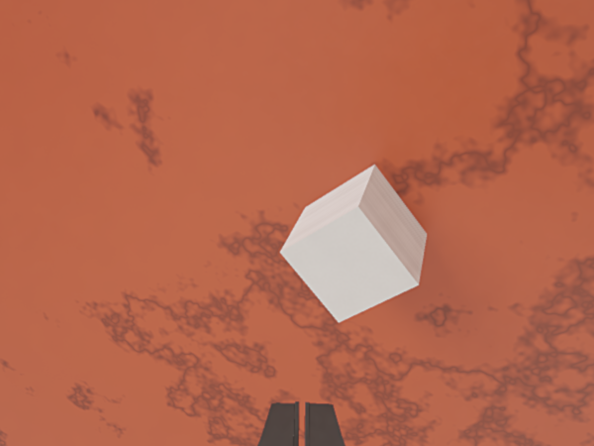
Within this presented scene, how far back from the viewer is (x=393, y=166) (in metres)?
0.162

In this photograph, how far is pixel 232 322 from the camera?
0.684 feet

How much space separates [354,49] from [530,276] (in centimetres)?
8.2

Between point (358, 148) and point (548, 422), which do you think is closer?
point (358, 148)

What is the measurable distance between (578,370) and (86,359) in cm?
18.7

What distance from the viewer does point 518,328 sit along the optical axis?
17.7 centimetres

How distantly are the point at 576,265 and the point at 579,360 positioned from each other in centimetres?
3.5

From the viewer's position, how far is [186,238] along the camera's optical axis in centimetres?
19.5

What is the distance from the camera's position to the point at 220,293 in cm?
20.3

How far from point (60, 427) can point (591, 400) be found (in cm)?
22.7

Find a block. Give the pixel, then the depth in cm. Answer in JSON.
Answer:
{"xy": [357, 246], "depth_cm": 14.7}

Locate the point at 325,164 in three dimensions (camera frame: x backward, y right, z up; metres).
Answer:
(-0.168, 0.008, 0.017)

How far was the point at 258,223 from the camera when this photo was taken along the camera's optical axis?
7.25 inches

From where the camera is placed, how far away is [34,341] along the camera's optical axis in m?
0.245

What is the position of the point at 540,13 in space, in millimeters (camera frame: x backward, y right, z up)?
(-134, 57, 49)

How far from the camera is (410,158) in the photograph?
0.524 feet
